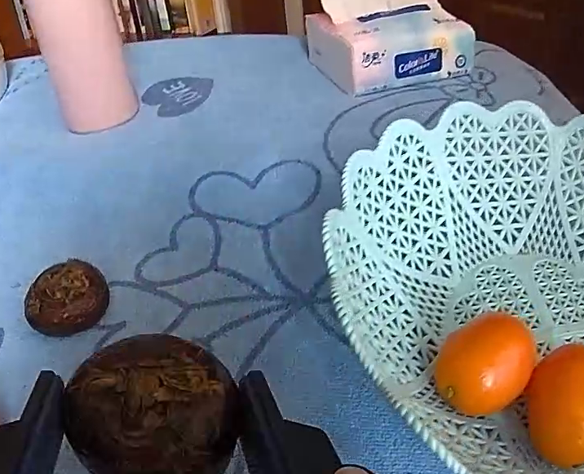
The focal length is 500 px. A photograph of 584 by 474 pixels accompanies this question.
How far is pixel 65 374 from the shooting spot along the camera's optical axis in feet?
0.637

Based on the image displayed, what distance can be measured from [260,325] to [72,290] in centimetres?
8.6

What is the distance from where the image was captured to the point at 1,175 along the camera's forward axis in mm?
319

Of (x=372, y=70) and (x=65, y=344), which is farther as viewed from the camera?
(x=372, y=70)

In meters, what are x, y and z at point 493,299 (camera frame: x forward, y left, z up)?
(0.222, -0.097, -0.027)

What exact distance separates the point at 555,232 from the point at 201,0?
996 millimetres

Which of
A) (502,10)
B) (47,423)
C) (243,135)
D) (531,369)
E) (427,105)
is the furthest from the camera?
(502,10)

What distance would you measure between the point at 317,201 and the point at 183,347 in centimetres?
17.7

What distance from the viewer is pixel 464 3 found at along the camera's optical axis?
999 millimetres

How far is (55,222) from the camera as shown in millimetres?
276

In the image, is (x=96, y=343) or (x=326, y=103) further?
(x=326, y=103)

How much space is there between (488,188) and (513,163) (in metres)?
0.021

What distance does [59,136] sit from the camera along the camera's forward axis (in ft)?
1.195

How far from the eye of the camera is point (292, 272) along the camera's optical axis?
0.788 ft

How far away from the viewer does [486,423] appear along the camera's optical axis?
0.176 meters

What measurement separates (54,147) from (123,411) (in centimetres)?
30.9

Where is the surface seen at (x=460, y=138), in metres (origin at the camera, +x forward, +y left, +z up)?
(0.250, -0.091, 0.051)

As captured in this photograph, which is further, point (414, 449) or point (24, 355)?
point (24, 355)

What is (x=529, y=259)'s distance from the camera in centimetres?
24.1

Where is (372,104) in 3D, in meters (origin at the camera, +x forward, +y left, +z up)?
(0.370, -0.064, 0.098)

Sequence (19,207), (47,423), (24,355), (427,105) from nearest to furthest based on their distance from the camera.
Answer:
1. (47,423)
2. (24,355)
3. (19,207)
4. (427,105)

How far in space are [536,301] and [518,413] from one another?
0.061 metres

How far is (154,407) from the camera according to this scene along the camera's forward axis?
0.334ft
